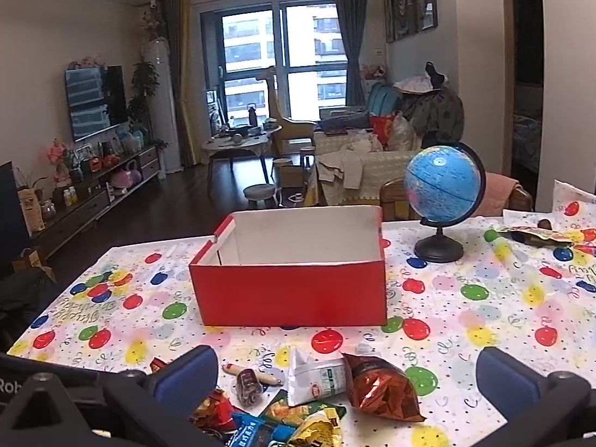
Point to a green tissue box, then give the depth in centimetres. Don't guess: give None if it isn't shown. None
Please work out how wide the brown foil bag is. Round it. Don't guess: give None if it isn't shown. Roughly 7 cm.
